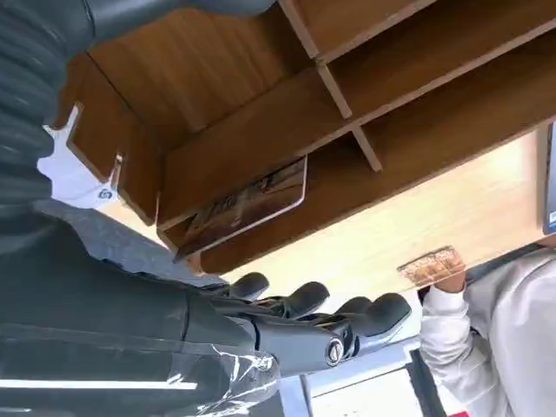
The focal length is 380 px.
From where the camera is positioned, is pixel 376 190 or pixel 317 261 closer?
pixel 376 190

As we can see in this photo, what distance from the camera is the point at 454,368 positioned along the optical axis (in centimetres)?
81.4

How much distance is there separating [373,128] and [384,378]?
3912 millimetres

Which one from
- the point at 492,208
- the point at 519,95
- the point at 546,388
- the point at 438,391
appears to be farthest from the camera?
the point at 438,391

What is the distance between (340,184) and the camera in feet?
0.54

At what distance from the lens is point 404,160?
0.501 ft

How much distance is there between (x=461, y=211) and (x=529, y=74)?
30.4cm

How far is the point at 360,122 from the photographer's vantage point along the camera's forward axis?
0.465 feet

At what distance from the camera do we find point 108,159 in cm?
16.9

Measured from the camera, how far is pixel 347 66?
16.4 centimetres

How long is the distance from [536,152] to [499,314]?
541mm

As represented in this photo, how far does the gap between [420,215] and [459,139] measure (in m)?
0.28

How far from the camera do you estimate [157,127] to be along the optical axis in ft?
0.67

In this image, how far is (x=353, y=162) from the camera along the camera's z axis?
0.545 feet

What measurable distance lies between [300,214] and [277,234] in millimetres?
13

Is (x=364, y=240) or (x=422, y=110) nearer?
(x=422, y=110)

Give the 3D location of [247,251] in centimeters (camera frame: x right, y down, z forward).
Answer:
(-1.4, 2.0, 17.3)

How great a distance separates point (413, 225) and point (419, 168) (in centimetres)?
29.8

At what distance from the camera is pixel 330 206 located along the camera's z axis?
16.1 centimetres

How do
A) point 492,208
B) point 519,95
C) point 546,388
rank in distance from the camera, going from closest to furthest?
point 519,95
point 492,208
point 546,388

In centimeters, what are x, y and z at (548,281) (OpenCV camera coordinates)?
(56.2, 15.3, 73.3)

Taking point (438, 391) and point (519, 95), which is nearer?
point (519, 95)

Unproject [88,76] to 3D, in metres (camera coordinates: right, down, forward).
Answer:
(-0.087, -0.061, 0.180)
